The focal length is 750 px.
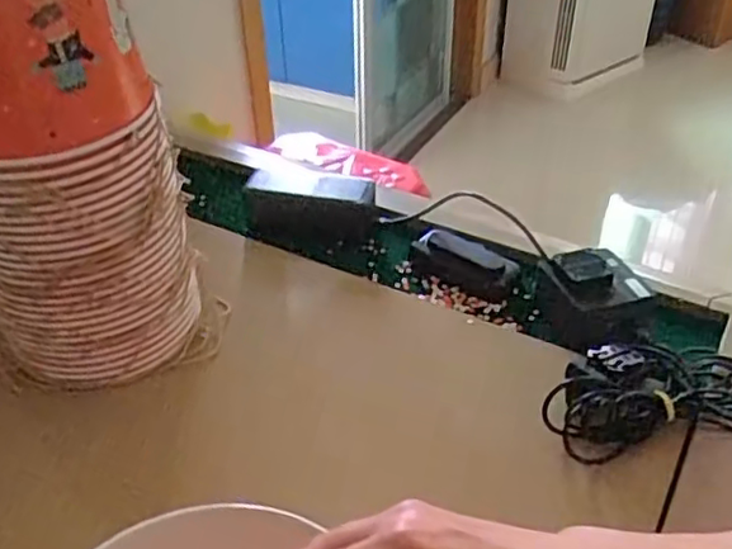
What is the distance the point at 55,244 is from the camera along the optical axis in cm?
51.5

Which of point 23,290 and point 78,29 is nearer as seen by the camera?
point 78,29

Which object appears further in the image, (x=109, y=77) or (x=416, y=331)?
(x=416, y=331)

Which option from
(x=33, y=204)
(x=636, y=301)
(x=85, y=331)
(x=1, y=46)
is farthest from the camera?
(x=636, y=301)

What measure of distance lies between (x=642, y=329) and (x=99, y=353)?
447mm

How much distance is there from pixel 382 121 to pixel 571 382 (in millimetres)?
2297

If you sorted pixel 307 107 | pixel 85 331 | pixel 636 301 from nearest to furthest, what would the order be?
pixel 85 331 < pixel 636 301 < pixel 307 107

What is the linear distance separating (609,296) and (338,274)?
24.4 cm

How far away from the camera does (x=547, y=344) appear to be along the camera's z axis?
2.069 feet

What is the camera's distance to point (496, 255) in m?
0.710

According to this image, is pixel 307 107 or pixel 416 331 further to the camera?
pixel 307 107

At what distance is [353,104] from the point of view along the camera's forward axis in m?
2.812

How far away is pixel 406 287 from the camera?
2.361 ft

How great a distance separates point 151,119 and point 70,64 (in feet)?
0.249

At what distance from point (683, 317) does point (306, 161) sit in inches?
30.36

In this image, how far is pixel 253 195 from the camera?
0.764 m

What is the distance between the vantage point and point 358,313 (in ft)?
2.212

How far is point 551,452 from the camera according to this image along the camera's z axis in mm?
566

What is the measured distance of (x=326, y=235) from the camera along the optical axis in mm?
768

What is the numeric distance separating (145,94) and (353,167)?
2.293 feet

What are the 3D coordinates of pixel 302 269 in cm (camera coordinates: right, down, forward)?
(-6.1, -0.5, 71.7)

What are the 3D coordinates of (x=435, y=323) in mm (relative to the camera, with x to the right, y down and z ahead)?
(62, 44, 665)

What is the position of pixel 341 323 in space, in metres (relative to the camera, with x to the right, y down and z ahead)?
(-0.021, 0.044, 0.659)
